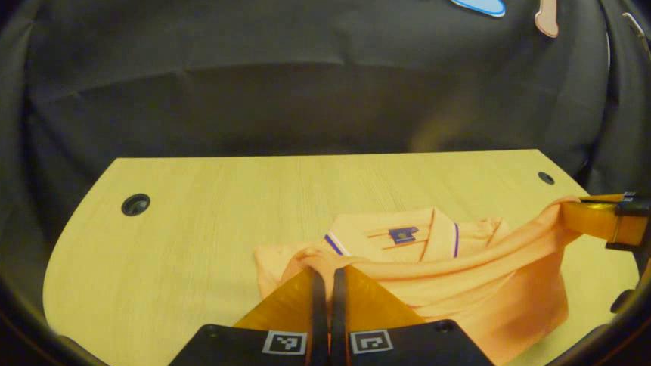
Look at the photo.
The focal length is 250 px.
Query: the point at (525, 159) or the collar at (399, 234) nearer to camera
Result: the collar at (399, 234)
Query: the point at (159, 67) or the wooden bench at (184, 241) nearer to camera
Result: the wooden bench at (184, 241)
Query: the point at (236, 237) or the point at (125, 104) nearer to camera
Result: the point at (236, 237)
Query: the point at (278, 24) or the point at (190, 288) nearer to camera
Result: the point at (190, 288)
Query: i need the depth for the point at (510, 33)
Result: about 35.4 centimetres
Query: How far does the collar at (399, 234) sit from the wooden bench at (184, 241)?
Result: about 29.0 centimetres
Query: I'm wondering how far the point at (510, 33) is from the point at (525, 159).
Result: about 38.7 centimetres
